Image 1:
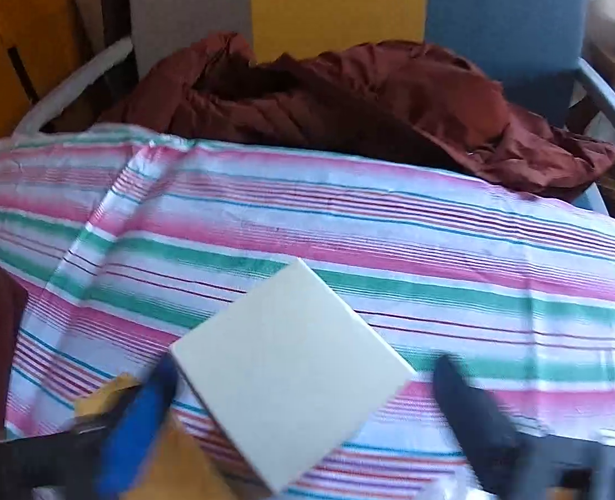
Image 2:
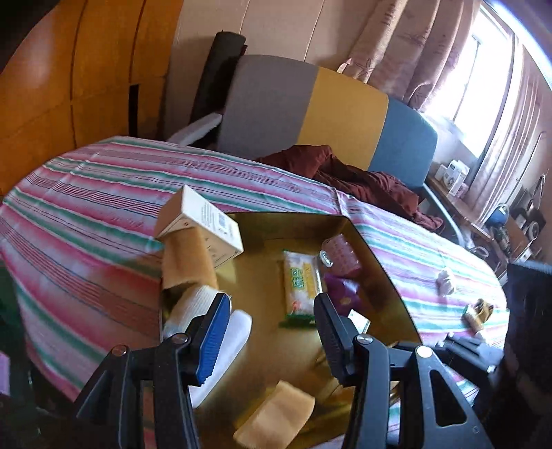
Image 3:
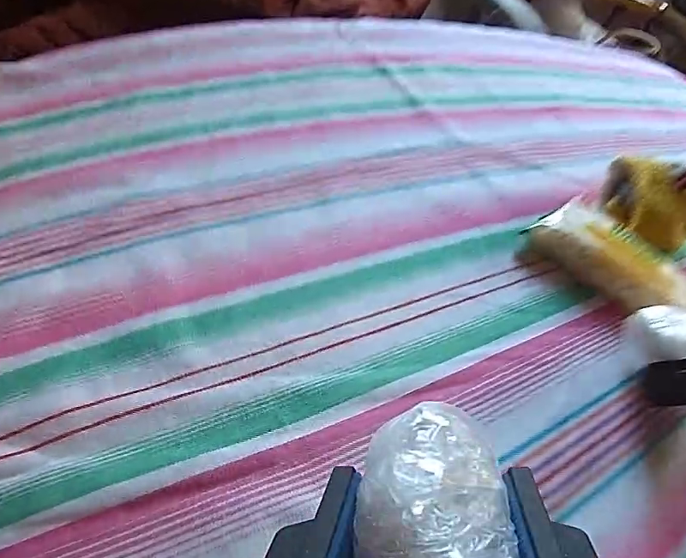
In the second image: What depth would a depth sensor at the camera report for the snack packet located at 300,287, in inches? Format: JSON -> {"value_in": 10.0}
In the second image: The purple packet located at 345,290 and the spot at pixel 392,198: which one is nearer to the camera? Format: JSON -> {"value": "purple packet located at 345,290"}
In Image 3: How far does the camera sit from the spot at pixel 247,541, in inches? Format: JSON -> {"value_in": 5.7}
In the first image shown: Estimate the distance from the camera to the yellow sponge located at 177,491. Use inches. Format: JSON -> {"value_in": 4.2}
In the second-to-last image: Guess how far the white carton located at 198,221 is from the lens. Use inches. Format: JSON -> {"value_in": 8.0}
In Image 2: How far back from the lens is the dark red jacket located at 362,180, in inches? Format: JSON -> {"value_in": 23.9}
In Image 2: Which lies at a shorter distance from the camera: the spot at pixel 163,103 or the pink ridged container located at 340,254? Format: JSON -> {"value": "pink ridged container located at 340,254"}
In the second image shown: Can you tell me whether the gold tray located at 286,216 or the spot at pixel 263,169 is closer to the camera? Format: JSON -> {"value": "gold tray located at 286,216"}
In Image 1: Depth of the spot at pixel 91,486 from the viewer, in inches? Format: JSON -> {"value_in": 1.8}
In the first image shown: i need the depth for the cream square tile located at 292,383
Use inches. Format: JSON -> {"value_in": 3.4}
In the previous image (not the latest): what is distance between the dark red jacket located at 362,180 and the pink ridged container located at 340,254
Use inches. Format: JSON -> {"value_in": 16.5}
